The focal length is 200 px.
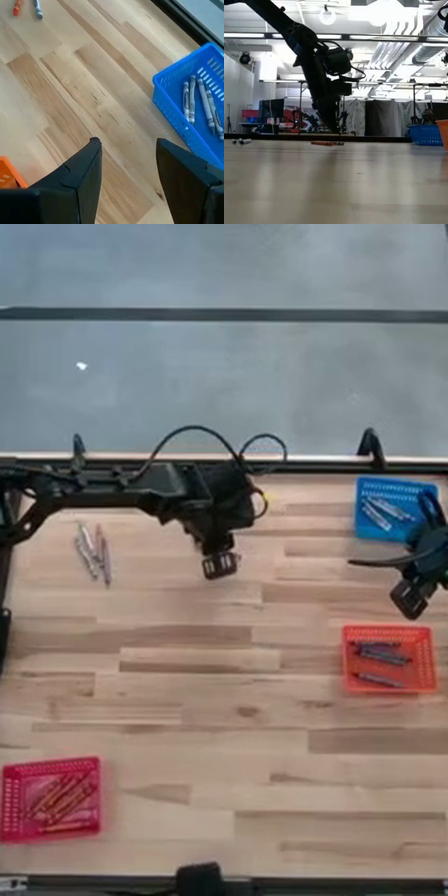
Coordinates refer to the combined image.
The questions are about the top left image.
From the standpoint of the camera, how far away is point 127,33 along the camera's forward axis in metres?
0.341

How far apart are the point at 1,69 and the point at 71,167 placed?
281 mm

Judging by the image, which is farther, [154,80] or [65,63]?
[65,63]

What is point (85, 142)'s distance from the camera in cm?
27.5

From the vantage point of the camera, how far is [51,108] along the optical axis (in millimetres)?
285

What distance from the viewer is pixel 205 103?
0.993 feet

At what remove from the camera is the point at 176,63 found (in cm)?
26.4

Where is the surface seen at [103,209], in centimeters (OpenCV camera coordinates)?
(-1.1, 12.2, 25.0)

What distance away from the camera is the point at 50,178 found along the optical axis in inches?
2.47

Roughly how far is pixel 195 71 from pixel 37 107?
24.5 cm

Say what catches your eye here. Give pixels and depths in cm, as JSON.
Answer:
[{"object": "blue basket", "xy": [172, 106], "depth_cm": 25.1}]

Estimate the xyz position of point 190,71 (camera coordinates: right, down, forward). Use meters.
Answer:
(0.124, -0.063, 0.316)

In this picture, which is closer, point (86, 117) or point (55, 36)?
point (86, 117)

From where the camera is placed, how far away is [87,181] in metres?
0.067

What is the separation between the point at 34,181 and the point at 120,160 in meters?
0.113

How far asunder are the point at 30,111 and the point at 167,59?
0.752 feet

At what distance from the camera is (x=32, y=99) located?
0.939ft

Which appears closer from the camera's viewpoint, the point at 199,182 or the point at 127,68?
the point at 199,182
